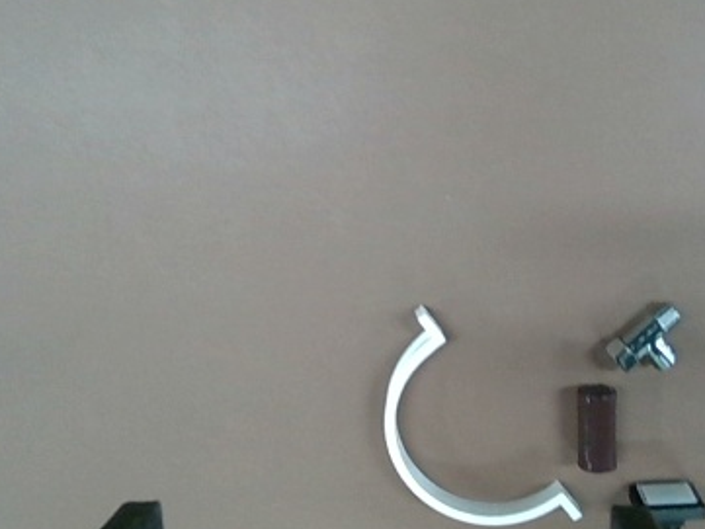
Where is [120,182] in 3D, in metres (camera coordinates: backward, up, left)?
(-0.572, 0.060, 0.168)

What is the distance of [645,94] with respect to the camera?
526 millimetres

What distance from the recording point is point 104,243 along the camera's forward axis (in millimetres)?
580

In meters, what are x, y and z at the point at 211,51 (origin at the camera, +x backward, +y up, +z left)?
(-0.551, 0.152, 0.099)

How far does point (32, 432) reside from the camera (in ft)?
1.998

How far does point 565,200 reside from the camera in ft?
1.782

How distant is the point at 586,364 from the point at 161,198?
13.40 inches

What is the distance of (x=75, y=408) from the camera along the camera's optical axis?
0.603 meters

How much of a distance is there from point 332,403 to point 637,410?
9.21 inches

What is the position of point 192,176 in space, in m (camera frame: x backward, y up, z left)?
(-0.566, 0.064, 0.115)

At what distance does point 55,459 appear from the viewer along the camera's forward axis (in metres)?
0.611

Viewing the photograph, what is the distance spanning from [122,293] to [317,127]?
0.192 metres

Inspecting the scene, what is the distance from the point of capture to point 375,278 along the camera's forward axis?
22.26 inches

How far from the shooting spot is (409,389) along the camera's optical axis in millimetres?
576

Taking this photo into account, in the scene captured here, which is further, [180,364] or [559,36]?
[180,364]

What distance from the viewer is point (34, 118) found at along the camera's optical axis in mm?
570

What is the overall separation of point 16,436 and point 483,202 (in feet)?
1.313

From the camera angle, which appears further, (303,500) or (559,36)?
(303,500)

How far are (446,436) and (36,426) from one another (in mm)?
315

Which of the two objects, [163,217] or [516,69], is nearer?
[516,69]

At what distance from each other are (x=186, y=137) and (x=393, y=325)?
0.668 ft
